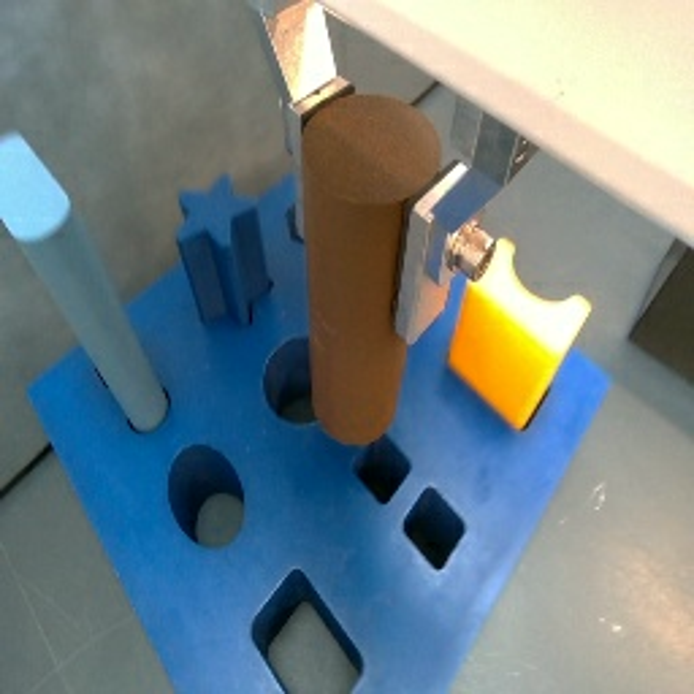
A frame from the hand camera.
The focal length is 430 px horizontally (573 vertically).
Could you estimate how far the surface at x=459, y=280 is from the camera? Reply in plain English.
The distance between the camera and the surface at x=459, y=280 comes out to 10.4 inches.
Check if the surface at x=310, y=47 is closer to camera than the surface at x=226, y=212.
Yes
Say which is more distant from the camera: the surface at x=93, y=256 or the surface at x=253, y=242. Reply in plain English.
Between the surface at x=93, y=256 and the surface at x=253, y=242, the object deeper in the scene is the surface at x=253, y=242.
Determine whether the surface at x=58, y=540 is located at a distance greater than 20 inches from the camera.
No
